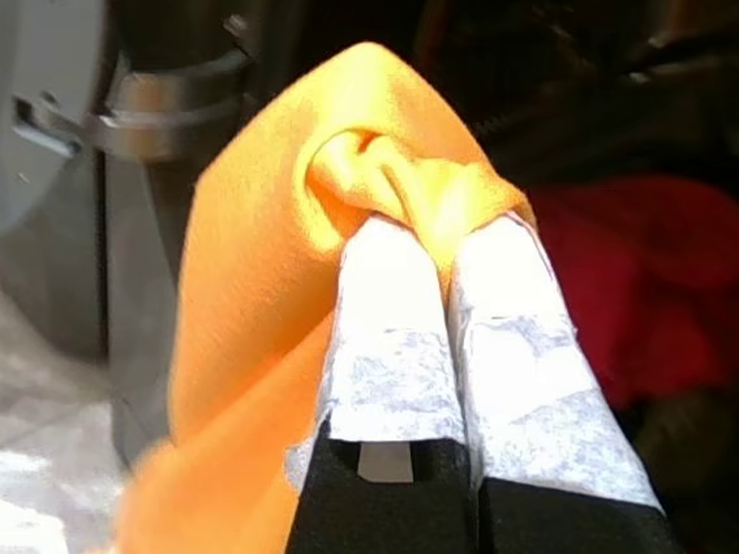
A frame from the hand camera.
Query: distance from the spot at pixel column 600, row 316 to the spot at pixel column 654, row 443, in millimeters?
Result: Best guess: 103 millimeters.
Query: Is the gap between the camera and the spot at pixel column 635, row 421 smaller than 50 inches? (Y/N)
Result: Y
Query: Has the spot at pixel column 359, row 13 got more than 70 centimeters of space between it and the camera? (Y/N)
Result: N
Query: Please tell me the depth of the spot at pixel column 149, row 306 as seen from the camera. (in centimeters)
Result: The depth is 59.5 centimeters.
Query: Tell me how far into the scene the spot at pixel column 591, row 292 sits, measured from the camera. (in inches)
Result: Approximately 20.7 inches.
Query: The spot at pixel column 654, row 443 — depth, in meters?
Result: That's 0.553 meters.
